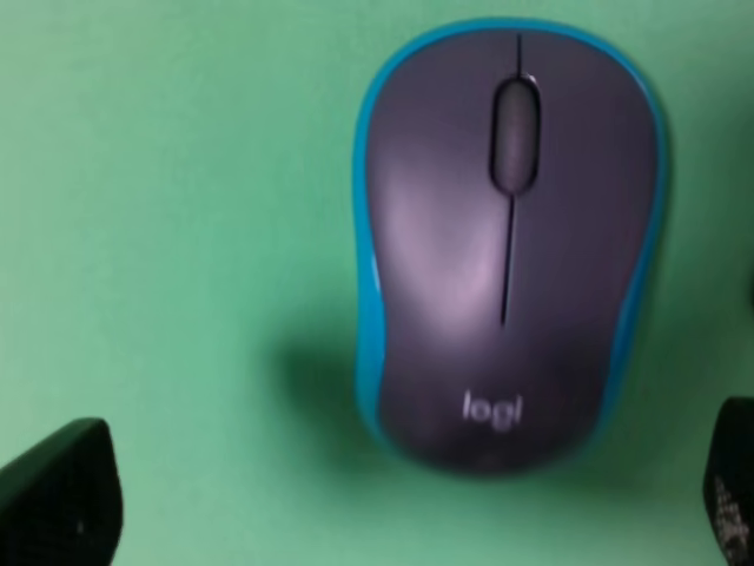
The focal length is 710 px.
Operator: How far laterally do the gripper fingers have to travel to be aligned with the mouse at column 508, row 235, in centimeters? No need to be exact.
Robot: 2 cm right
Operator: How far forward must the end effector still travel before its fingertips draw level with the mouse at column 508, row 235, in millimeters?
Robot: 16 mm
